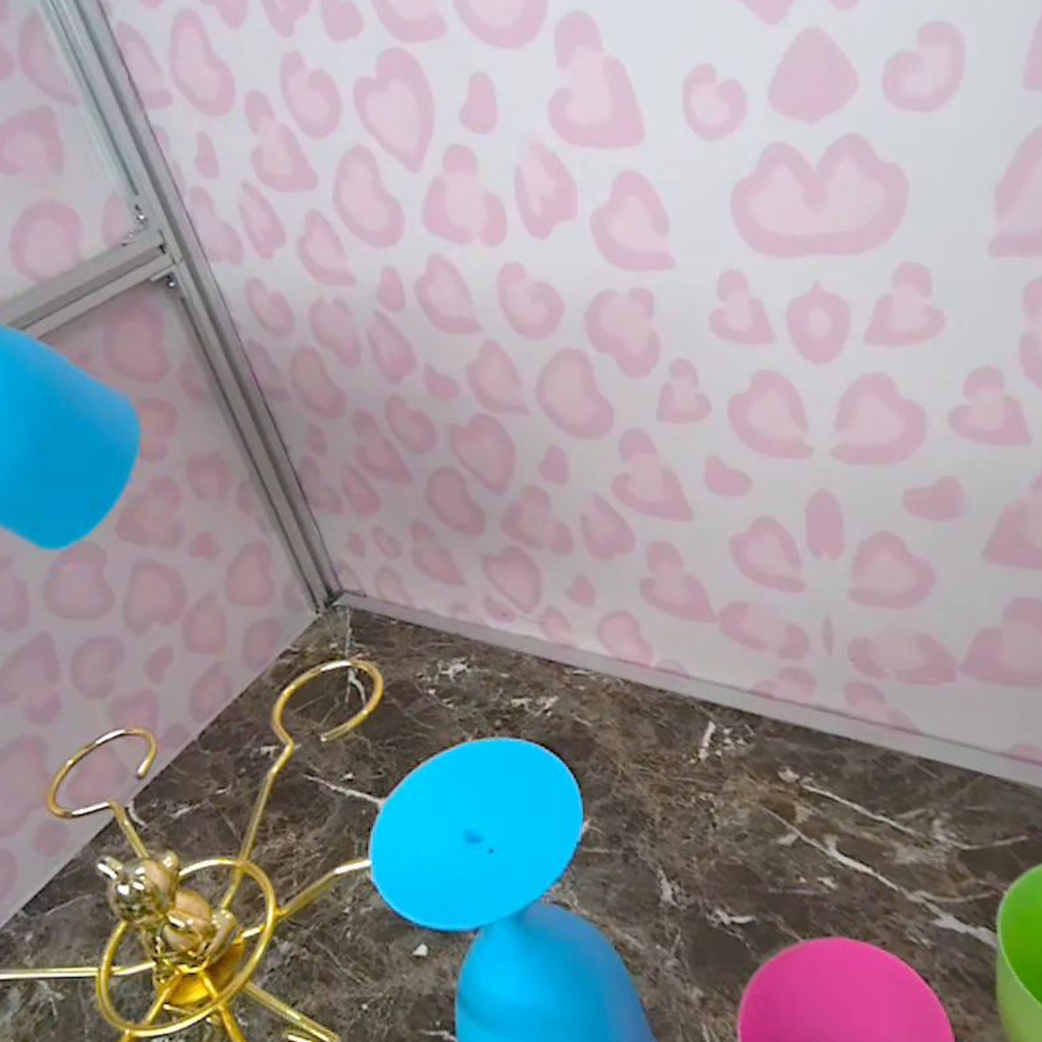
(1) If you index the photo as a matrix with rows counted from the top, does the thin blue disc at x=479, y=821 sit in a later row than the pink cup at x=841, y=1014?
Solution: no
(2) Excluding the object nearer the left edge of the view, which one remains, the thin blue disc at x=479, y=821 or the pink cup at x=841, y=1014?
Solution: the pink cup
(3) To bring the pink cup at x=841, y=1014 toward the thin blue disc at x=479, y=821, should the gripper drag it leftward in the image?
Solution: yes
